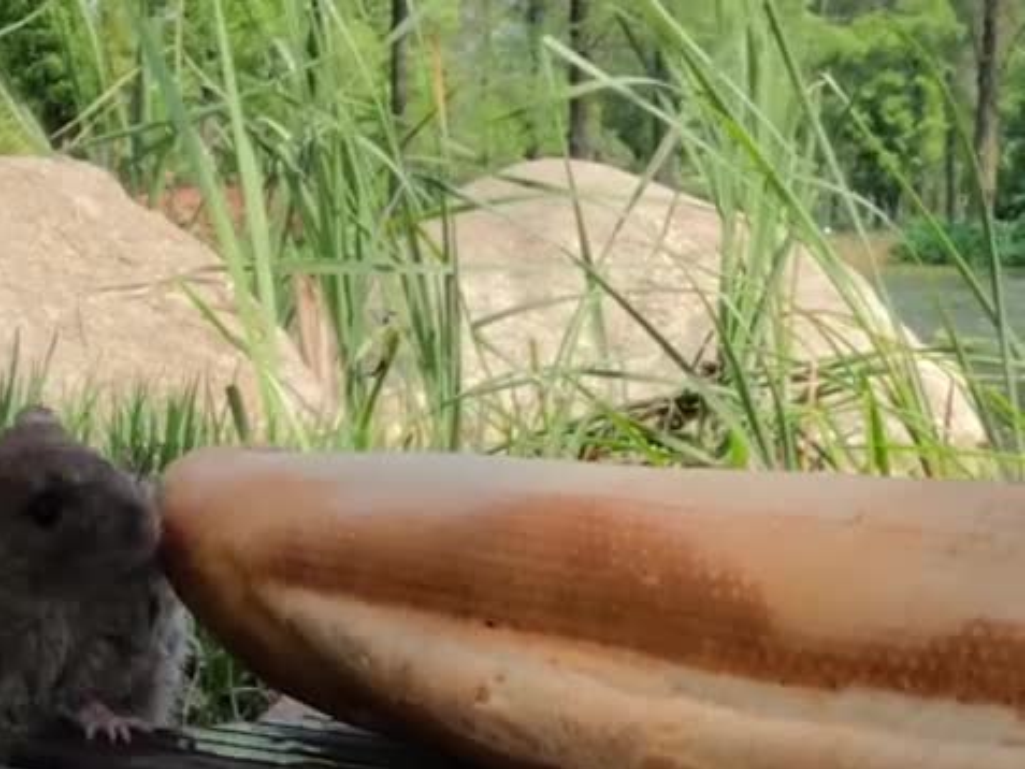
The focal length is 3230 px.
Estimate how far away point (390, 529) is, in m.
0.988
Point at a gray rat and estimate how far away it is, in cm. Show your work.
Pixel: (52, 596)
Opposite edges: (26, 411), (91, 737)
Size in the image = √((91 − 26)² + (737 − 411)²) = 332 px
True size ≈ 10.5 cm
Depth = focal length × true size ÷ size in the image = 3230 × 10.5 ÷ 332 = 102.2 cm
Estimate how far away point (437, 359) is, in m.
1.407
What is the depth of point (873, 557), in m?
0.957
